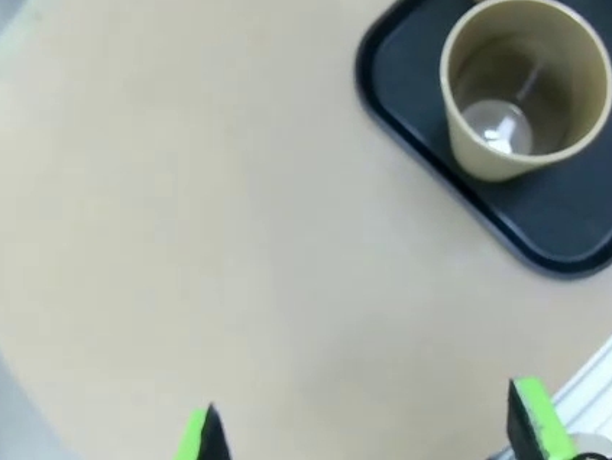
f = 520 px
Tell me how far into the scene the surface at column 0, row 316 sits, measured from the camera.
491 millimeters.
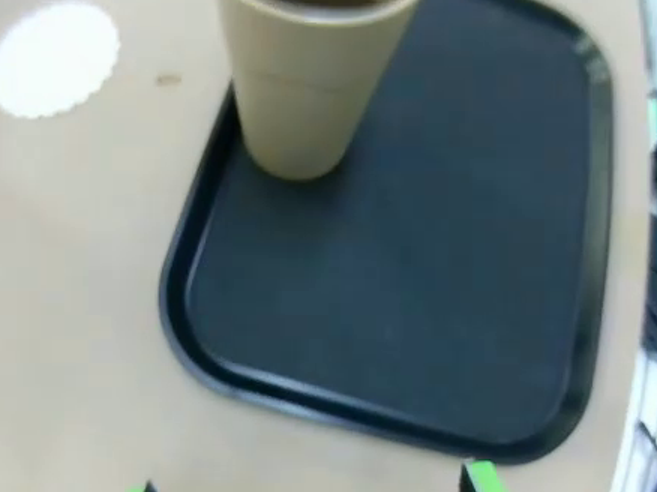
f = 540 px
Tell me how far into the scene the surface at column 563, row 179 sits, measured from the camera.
354 millimeters.
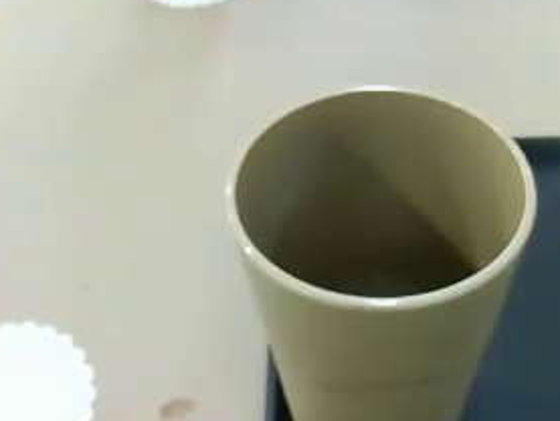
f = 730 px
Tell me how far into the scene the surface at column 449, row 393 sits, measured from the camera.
224 millimeters.
